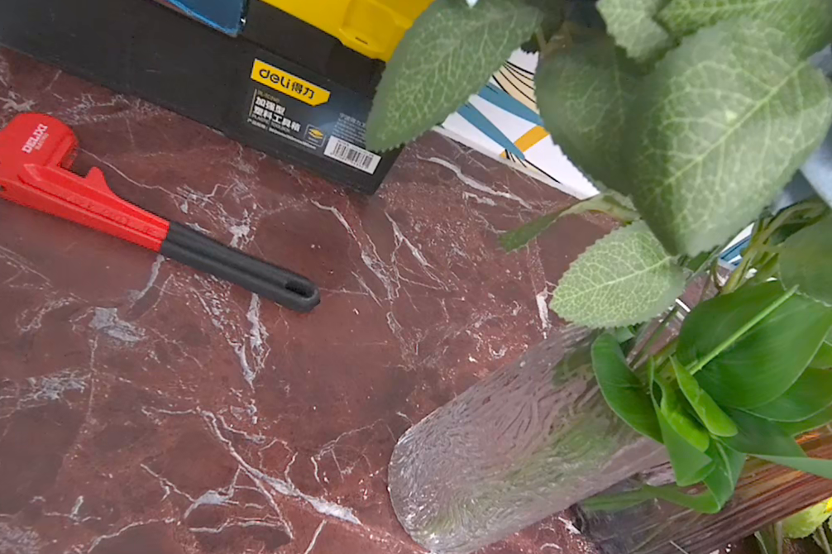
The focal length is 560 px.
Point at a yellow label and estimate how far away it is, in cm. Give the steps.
Location: (263, 73)
Edges: (253, 68), (327, 101)
Size in the image = √((327 - 253)² + (101 - 68)²) = 81 px
Physical size ≈ 5.4 cm
Distance = focal length × physical size / size in the image = 560 × 5.4 / 81 = 37.3 cm
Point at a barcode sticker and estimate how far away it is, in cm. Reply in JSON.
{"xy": [346, 152], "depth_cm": 43.6}
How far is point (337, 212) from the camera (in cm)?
45.8
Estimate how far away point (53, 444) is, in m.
0.297
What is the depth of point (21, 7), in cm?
36.3
